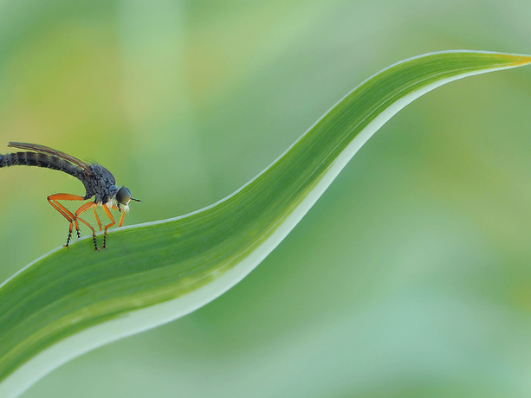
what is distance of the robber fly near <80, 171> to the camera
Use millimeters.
Roughly 53mm
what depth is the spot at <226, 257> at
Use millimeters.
Roughly 41mm
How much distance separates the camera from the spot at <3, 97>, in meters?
Roughly 0.055m
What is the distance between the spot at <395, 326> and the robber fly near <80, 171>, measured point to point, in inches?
Roughly 1.3in
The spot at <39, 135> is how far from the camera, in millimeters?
Roughly 57mm
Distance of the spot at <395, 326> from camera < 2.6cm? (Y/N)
N
